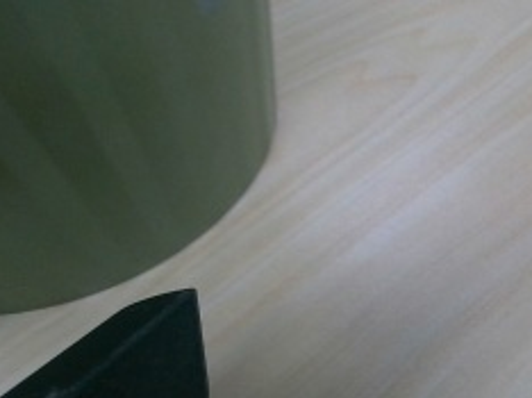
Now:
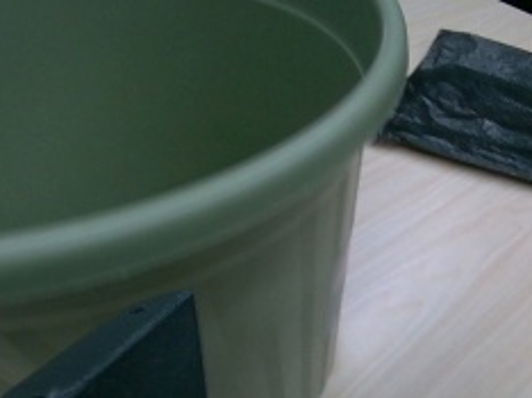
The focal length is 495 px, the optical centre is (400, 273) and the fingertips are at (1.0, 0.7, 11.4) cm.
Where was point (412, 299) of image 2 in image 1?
[401, 71]
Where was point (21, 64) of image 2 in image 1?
out of view
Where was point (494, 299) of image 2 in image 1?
[529, 74]
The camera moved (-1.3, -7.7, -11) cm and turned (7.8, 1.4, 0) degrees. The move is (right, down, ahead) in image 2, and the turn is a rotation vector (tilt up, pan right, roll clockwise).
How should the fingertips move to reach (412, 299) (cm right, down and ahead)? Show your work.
In image 1: (401, 71)
Lens distortion: small
With the camera's turn undone = (401, 71) rotated by (-7.8, -1.4, 0) degrees = (389, 146)
Shift in y = 146 − 299 = -153 px
Pixels from centre = 146 − 273 = -127 px
Depth = (focal length × move down − pixels from centre × move ahead) ÷ shift = (495 × (-7.7) − (-127) × (-11)) ÷ (-153) = (-3811.5 − 1397) ÷ (-153) = -5208.5 ÷ (-153) = 34.0 cm
Right of the camera = (x − centre x) × depth ÷ focal length = (412 − 400) × 34.0 ÷ 495 = 0.8 cm
Down from the camera = (y − centre y) × depth ÷ focal length = (299 − 273) × 34.0 ÷ 495 = 1.8 cm
From the fingertips = (right, down, depth) − fingertips = (0.8, 1.8, 34.0) − (1.0, 0.7, 11.4) = (-0.2, 1.1, 22.6) cm
Between the fingers? no
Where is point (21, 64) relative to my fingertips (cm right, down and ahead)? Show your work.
In image 1: out of view, so can't triangulate
Depth by eye ≈ 23.8 cm
Right of the camera ≈ -18.4 cm
Down from the camera ≈ -10.1 cm
From the fingertips = (right, down, depth) − fingertips = (-18.4, -10.1, 23.8) − (1.0, 0.7, 11.4) = (-19.4, -10.8, 12.4) cm
Between the fingers? no
